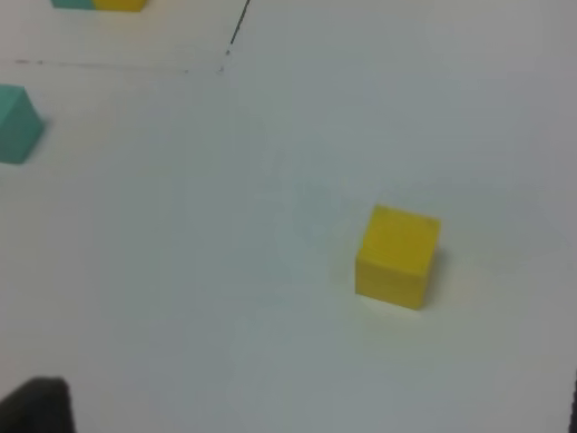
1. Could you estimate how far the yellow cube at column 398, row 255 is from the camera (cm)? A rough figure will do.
37 centimeters
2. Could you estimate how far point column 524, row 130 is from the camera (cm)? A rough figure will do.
47 centimeters
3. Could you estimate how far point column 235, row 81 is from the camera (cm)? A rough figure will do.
52 centimeters
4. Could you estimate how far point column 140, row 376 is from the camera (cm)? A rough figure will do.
37 centimeters
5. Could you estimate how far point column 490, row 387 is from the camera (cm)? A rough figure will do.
35 centimeters
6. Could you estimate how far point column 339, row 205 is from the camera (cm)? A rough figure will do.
44 centimeters
